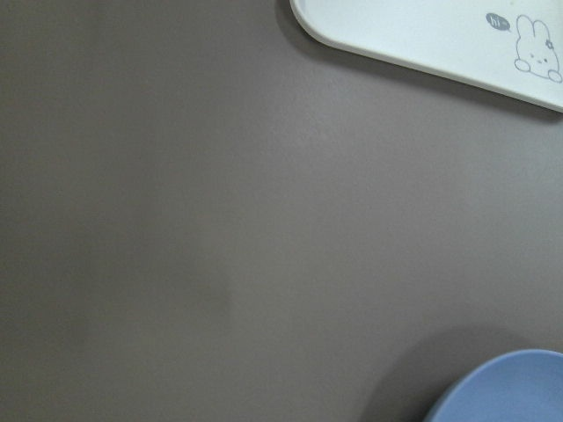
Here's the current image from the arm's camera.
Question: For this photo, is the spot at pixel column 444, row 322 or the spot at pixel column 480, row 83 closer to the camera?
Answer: spot at pixel column 444, row 322

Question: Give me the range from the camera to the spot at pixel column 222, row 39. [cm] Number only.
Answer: 26.9

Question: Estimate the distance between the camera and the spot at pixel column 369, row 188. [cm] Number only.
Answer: 28.3

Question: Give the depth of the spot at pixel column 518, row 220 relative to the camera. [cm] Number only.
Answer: 32.4

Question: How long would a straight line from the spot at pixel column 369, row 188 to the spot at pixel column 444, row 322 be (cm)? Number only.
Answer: 10.5

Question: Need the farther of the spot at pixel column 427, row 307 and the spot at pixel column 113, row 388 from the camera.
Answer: spot at pixel column 427, row 307

